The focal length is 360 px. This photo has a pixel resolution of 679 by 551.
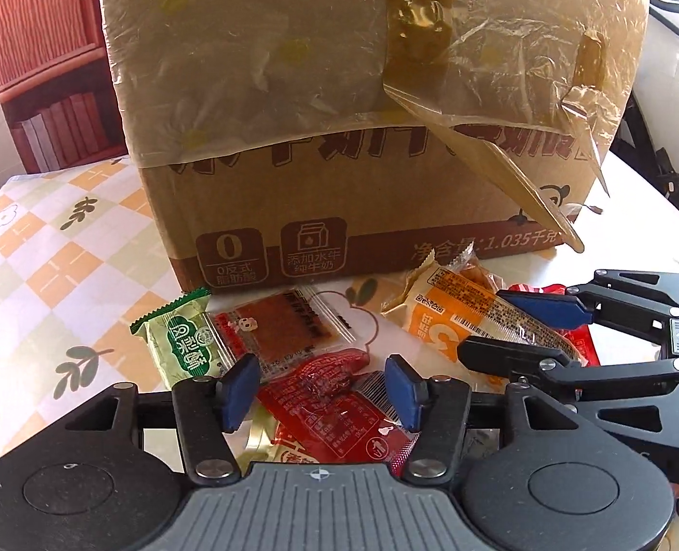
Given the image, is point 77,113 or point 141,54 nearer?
point 141,54

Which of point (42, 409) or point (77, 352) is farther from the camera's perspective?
point (77, 352)

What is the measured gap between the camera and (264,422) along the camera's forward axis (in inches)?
5.50

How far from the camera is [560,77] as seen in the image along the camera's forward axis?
0.464 feet

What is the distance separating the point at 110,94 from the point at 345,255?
451mm

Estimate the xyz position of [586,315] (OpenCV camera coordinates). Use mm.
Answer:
(128, 20, 155)

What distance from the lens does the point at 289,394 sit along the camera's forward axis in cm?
14.9

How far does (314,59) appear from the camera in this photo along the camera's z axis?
0.119m

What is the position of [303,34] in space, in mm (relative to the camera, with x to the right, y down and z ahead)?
(-12, -88, 111)

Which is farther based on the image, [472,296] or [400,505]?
[472,296]

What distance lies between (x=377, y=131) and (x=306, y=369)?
112 mm

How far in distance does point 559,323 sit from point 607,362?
74 mm

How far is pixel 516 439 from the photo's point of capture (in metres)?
0.064

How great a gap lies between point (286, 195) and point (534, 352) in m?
0.132

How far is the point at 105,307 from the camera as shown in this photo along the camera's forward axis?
0.650 ft

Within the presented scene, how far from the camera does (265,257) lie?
19.2cm

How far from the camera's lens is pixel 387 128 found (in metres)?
0.151

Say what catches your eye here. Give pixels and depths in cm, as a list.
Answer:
- red packet (341,409): 14.4 cm
- table (37,288): 20.2 cm
- brown-red packet (279,327): 18.5 cm
- cardboard box (327,154): 15.4 cm
- green packet (182,342): 16.8 cm
